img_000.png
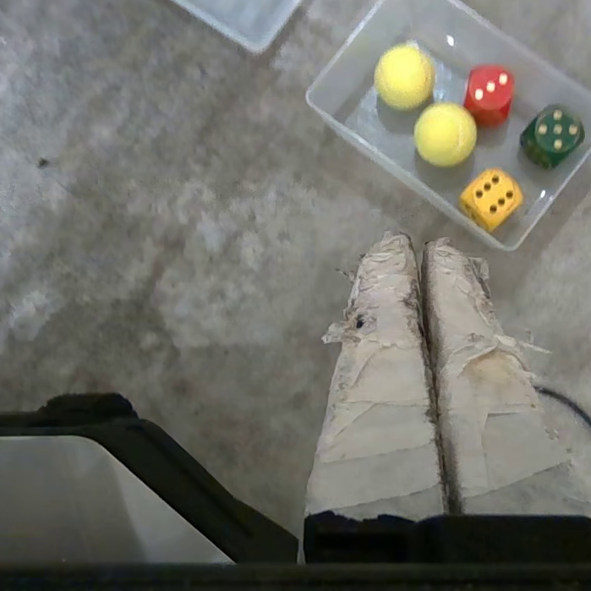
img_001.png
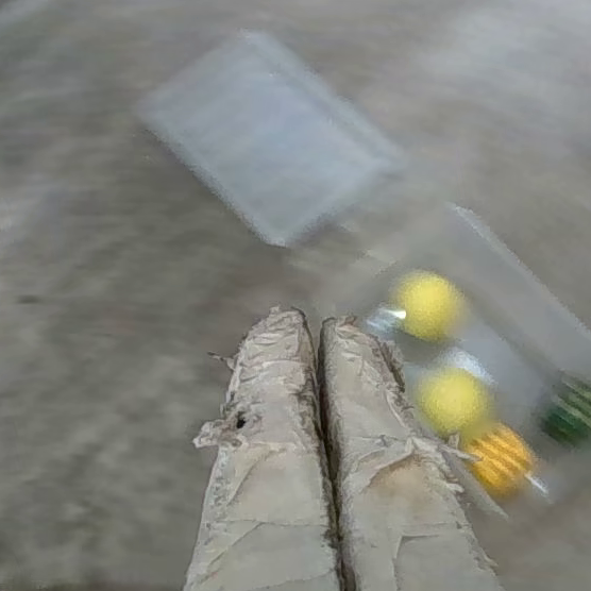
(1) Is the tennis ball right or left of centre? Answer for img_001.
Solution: right
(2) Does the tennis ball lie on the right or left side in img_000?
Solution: right
